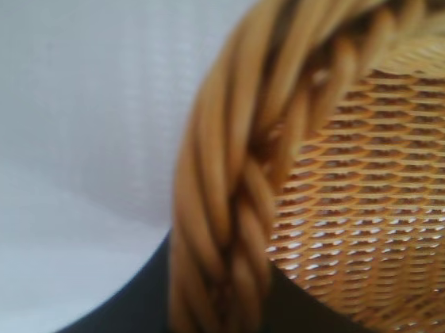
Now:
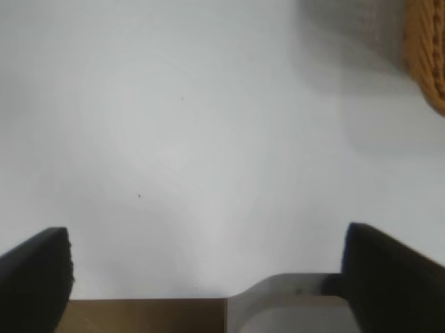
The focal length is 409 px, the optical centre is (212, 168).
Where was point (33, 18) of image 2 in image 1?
out of view
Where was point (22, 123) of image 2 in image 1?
out of view
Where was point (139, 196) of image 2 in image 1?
out of view
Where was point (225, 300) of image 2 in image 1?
out of view
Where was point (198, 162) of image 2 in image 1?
out of view
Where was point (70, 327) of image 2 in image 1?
out of view
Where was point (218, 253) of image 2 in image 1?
out of view
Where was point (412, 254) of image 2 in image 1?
on the gripper
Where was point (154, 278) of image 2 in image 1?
out of view
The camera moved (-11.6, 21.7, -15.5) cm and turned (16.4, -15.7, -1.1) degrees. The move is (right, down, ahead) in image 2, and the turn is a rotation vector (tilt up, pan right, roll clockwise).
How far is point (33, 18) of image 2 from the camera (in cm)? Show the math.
Match in image 1: out of view, so can't triangulate
Estimated depth ≈ 33.6 cm
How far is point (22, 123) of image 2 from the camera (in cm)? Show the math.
Match in image 1: out of view, so can't triangulate
Estimated depth ≈ 34.2 cm
